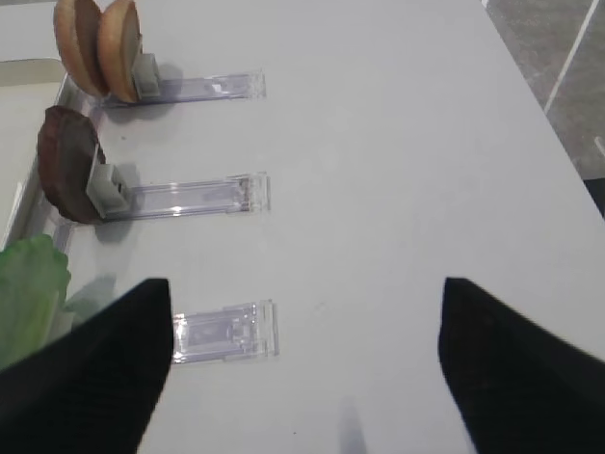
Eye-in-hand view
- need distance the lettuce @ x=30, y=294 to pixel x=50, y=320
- 2 centimetres.
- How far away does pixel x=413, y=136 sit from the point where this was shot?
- 44 centimetres.
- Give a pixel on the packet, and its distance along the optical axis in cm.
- Can't see any packet.
